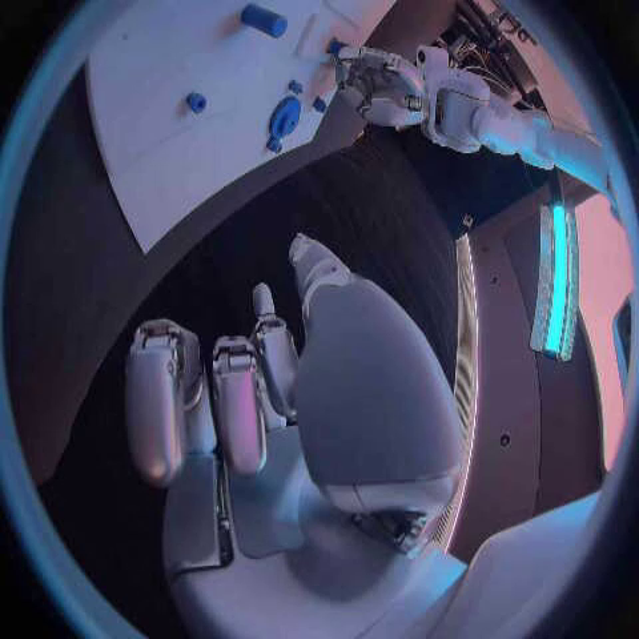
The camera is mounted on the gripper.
1. Please tell me the depth of point (168, 209) as seen from the camera. I need it in mm. A rough figure will do. Leave out the unit.
160
2. Say how far point (168, 209) is from point (222, 201). I need it in mm. A rough figure will do. Leave out the unit.
128
3. Distance of point (238, 169) from the lens (mm)? A rough figure will do. Leave out the unit.
233
4. Estimate how far from the lens point (245, 139) is. I need it in mm. A rough figure will do. Leave out the unit.
191
5. Point (233, 136) is how far from the camera (mm)? A rough figure will do. Leave out the unit.
170
6. Is point (185, 199) out past 130 mm from the camera? (Y/N)
Y.
7. Depth of point (222, 192) from the viewer (mm)? A rough figure will do. Leave out the unit.
253
